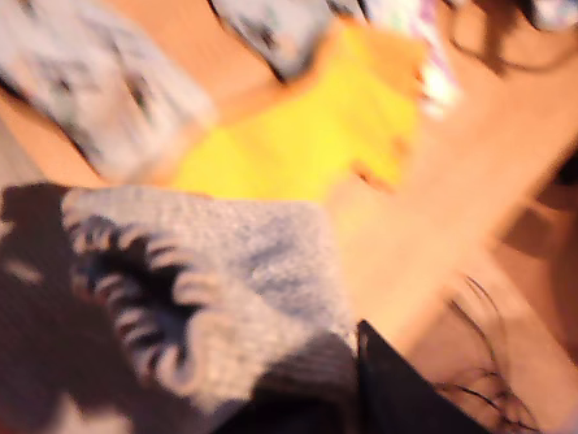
Question: From where the camera is, is the spot at pixel column 455, row 390 the more distant one compared to the spot at pixel column 472, row 256? Answer in JSON.
Answer: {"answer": true}

Question: Who's closer to the camera, the spot at pixel column 502, row 147 or the spot at pixel column 27, row 89? Answer in JSON.
Answer: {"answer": "spot at pixel column 27, row 89"}

Question: Which of the spot at pixel column 499, row 322 and the spot at pixel column 477, row 125 is at the greater distance from the camera? Answer in JSON.
Answer: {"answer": "spot at pixel column 499, row 322"}

Question: How far does the spot at pixel column 427, row 176 lie from the point of view of this shot in mm? Roughly is fine. Answer in JSON.
Answer: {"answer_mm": 370}

